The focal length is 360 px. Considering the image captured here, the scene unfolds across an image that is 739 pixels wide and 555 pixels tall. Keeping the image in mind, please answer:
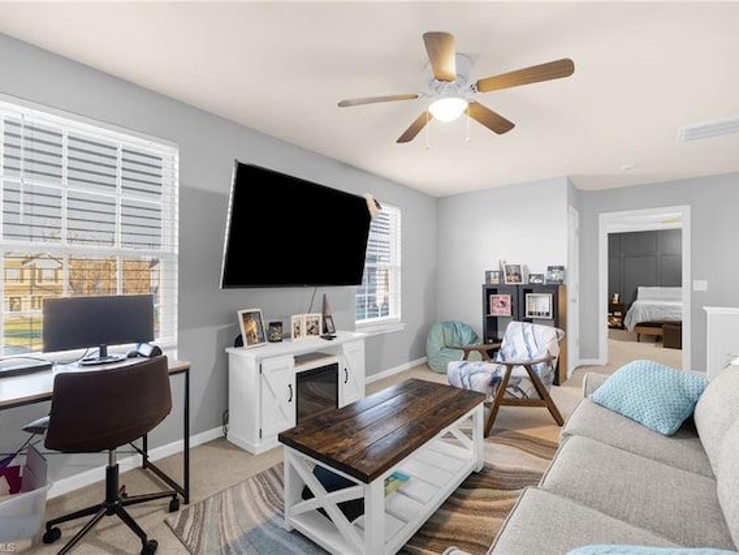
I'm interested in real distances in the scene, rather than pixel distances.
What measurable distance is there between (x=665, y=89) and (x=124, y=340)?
144 inches

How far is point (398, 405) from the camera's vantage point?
2.12 m

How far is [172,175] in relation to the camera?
2.61 metres

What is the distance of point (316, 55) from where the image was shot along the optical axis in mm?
2021

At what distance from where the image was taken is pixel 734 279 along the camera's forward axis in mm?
4116

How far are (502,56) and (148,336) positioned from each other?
2581 mm

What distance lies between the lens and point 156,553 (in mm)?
1629

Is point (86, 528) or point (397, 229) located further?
point (397, 229)

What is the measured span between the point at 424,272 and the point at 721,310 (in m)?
3.21

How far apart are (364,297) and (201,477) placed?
8.20 ft

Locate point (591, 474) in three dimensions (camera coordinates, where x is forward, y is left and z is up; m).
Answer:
(1.37, -0.85, -0.75)

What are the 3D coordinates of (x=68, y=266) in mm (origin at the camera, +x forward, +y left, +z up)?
(2164, 1771, 66)

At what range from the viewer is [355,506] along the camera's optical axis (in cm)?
174

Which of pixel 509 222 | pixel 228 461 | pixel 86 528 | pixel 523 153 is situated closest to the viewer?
pixel 86 528

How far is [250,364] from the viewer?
2.60 metres

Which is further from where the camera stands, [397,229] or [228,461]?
[397,229]

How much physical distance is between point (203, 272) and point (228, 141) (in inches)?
41.9

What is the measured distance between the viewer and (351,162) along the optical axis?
3.82 meters

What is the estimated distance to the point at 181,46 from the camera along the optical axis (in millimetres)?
1977

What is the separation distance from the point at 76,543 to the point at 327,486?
3.61 feet

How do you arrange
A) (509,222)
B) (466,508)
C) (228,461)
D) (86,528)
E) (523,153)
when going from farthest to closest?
(509,222) > (523,153) > (228,461) > (466,508) > (86,528)

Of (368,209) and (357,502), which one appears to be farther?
(368,209)

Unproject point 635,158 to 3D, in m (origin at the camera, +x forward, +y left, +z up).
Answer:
(3.59, -2.69, 1.20)
